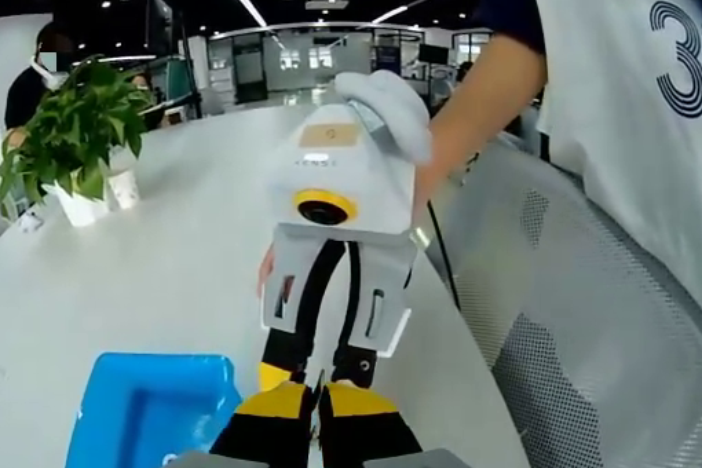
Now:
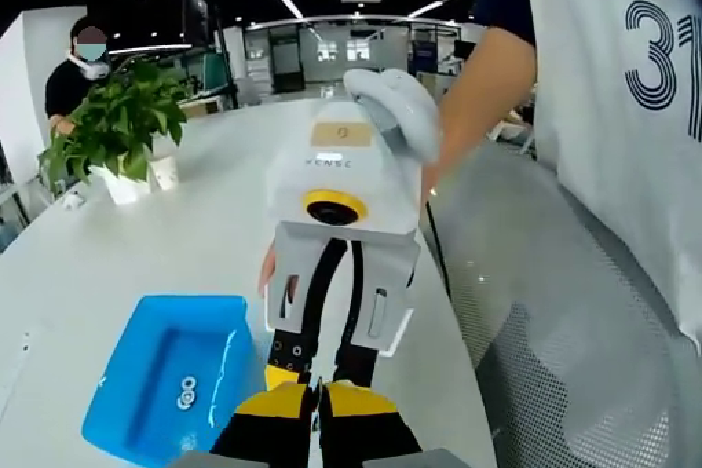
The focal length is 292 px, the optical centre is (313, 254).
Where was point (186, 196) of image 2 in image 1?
[149, 215]
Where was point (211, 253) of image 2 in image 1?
[178, 287]
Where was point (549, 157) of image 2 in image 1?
[569, 164]
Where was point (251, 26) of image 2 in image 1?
[214, 36]
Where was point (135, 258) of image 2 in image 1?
[92, 293]
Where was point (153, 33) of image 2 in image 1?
[117, 43]
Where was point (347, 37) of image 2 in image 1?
[310, 45]
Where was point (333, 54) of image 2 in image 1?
[296, 62]
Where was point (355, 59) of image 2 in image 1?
[318, 67]
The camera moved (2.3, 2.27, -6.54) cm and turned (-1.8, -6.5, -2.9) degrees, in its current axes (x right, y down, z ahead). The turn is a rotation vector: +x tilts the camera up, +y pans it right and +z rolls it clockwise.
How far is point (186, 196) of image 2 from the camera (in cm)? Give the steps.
In image 1: (149, 215)
Lens distortion: too large to triangulate
Estimated depth: about 58.2 cm
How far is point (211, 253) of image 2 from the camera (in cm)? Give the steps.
In image 1: (178, 287)
Lens distortion: too large to triangulate
Estimated depth: about 40.5 cm
